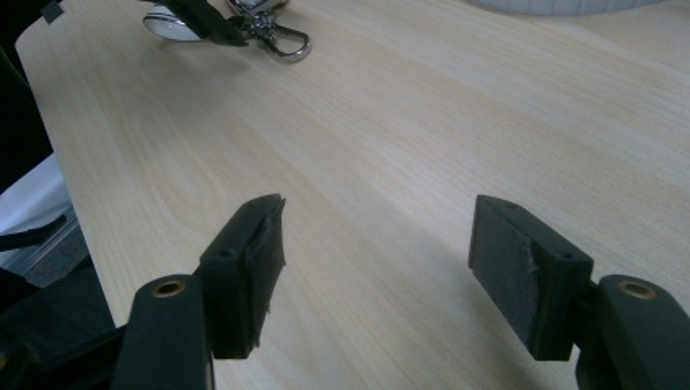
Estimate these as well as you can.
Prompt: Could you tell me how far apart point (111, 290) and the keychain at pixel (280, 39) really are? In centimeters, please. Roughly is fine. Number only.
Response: 17

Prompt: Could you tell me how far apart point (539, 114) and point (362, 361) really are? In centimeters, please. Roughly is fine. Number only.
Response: 12

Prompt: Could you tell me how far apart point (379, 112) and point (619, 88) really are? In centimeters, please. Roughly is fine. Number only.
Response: 10

